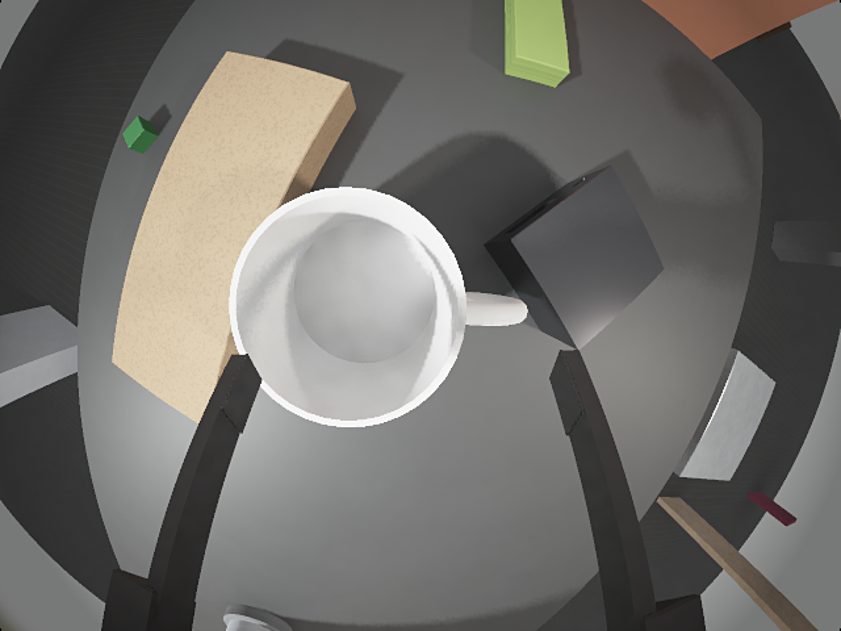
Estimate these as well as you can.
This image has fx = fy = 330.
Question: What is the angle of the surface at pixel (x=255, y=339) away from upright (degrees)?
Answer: 0

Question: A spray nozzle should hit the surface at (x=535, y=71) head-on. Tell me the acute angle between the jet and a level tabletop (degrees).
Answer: 0

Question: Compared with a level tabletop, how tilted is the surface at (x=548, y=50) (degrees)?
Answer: 0

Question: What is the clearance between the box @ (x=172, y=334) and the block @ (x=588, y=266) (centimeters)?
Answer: 11

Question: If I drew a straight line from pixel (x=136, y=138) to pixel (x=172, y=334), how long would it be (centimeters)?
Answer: 15

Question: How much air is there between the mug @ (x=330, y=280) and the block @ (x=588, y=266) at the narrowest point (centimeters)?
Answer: 1

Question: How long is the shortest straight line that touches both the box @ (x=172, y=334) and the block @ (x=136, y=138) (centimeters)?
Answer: 5

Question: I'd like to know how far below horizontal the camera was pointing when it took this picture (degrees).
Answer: 80

